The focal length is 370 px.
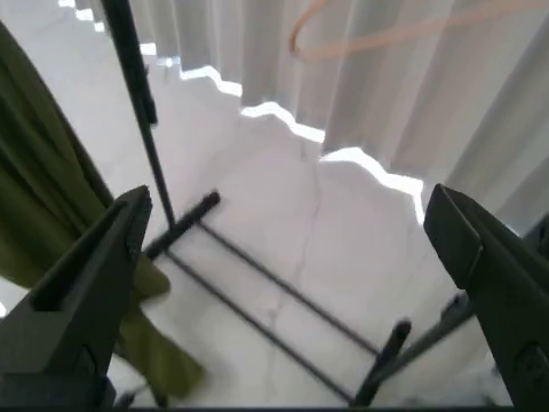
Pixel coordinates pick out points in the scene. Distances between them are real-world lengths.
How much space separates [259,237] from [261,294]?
0.201 m

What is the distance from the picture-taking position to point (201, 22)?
5.048 ft

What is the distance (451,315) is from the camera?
0.579 metres

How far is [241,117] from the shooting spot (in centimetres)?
157.7

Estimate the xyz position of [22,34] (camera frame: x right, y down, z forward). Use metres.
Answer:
(-1.325, -0.899, 1.884)

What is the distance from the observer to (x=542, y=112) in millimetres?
925

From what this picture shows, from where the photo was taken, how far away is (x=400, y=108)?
3.885 feet

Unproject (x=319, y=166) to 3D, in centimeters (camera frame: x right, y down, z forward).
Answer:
(17.3, -15.1, 143.4)

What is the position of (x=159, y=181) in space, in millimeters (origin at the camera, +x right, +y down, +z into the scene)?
(-311, -66, 993)

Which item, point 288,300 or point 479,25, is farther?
point 288,300

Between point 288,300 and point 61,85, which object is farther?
point 61,85

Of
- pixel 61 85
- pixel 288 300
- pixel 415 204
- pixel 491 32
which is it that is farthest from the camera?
pixel 61 85

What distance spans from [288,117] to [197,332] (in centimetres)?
94.2

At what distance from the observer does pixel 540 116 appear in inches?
36.76

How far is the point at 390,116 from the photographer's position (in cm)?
123.0

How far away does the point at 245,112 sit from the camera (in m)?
1.587

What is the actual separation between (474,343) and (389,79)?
0.810 m

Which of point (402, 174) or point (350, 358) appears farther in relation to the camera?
point (402, 174)

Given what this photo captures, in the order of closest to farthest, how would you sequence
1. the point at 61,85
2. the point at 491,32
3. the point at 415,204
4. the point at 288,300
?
the point at 491,32, the point at 288,300, the point at 415,204, the point at 61,85

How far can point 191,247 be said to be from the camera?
117.7cm

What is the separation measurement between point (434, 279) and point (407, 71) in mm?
637

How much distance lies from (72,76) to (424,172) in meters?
1.593

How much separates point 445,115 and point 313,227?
0.524 m
